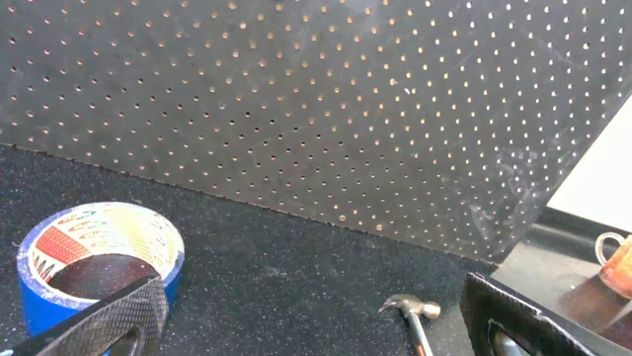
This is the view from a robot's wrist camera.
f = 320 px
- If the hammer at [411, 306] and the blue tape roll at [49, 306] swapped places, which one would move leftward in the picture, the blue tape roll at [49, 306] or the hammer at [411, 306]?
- The hammer
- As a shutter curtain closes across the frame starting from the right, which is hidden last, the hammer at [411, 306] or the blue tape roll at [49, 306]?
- The blue tape roll
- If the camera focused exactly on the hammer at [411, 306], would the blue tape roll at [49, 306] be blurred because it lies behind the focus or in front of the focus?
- In front of the focus
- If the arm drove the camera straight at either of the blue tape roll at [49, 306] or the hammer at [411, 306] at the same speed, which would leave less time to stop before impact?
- The blue tape roll
